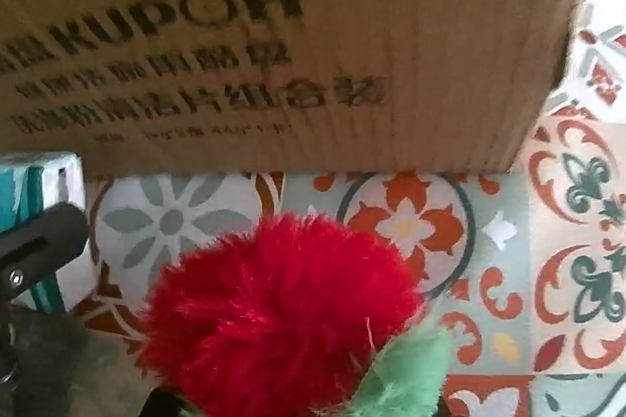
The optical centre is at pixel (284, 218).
Q1. Please provide the camera-relative position of the plush red flower as an (x, y, z) triple in cm, using the convention x right, y down, z forward.
A1. [-0.5, 1.9, 8.7]

